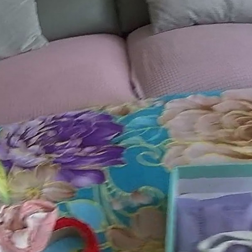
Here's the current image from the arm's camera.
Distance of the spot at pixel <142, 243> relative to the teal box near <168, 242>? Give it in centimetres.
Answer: about 4.0 centimetres
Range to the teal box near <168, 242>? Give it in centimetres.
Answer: about 14.4 centimetres
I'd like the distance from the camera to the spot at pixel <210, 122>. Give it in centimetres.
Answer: about 29.2 centimetres
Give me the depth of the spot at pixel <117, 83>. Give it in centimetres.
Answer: about 48.0 centimetres
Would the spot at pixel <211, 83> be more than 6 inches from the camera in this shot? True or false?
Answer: true
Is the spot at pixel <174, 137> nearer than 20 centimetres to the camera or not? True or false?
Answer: false
